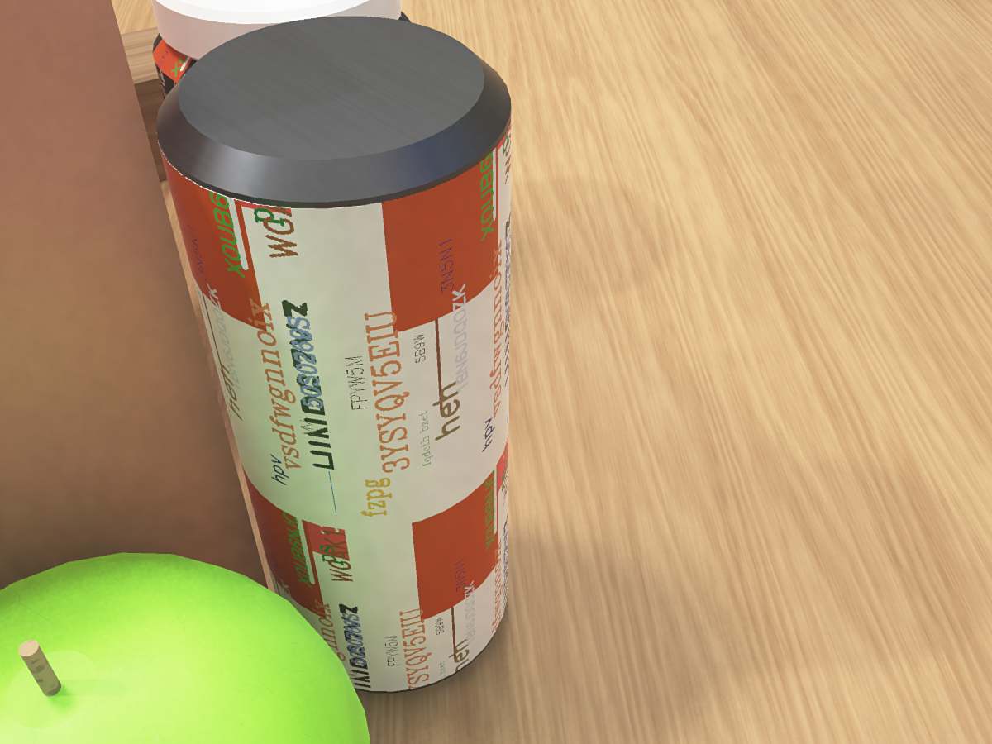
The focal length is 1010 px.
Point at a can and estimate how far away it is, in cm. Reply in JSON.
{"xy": [360, 323], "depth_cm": 14.8}
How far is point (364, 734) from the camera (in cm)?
16.8
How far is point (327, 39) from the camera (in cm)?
16.0
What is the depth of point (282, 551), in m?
0.20
